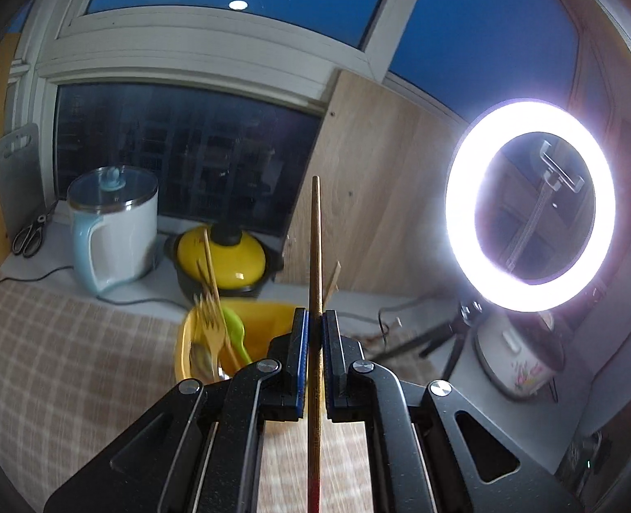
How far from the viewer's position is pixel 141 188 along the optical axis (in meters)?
0.315

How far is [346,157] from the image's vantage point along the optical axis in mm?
404

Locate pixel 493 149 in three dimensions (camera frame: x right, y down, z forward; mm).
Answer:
(191, -113, 202)

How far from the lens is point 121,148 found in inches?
14.68

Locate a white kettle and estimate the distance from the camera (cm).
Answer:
(112, 228), 26.5 cm

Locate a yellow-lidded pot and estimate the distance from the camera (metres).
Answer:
[222,256], 0.345 metres

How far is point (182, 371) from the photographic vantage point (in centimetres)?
15.4

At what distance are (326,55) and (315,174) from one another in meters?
0.217

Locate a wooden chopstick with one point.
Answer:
[315,256]

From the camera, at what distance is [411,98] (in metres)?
0.430

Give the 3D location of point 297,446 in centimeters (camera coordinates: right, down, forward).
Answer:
(-2.1, 23.5, 24.9)

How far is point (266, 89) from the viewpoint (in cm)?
35.0

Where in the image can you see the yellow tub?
(268,322)

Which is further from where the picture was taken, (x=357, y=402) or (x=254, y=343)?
(x=254, y=343)

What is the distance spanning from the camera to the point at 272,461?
22.1 centimetres

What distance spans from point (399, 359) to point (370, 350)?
2.51 inches

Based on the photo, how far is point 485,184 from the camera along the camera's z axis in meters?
0.225

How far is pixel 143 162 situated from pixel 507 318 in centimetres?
84.4

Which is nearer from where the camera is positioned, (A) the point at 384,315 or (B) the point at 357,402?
(B) the point at 357,402

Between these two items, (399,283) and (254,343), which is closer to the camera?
(254,343)

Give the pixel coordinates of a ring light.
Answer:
[530, 207]

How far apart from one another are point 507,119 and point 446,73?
0.359m
